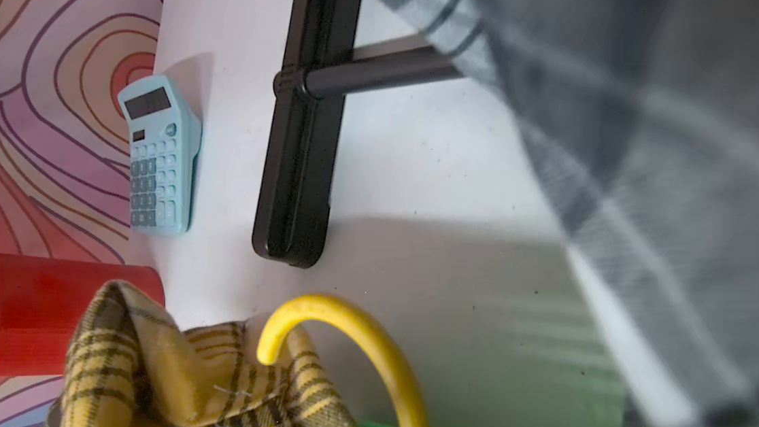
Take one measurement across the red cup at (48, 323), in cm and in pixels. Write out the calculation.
Real size ≈ 9.9 cm
Edges: (48, 258), (48, 375)
Size in the image = 375 − 258 = 117 px
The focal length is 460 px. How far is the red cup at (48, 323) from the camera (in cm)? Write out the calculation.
Depth = focal length × real size / size in the image = 460 × 9.9 / 117 = 38.9 cm
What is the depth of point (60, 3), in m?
0.535
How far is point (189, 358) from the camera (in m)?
0.193
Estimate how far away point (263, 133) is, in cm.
39.8
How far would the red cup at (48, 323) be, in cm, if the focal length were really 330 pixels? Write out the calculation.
Depth = focal length × real size / size in the image = 330 × 9.9 / 117 = 27.9 cm
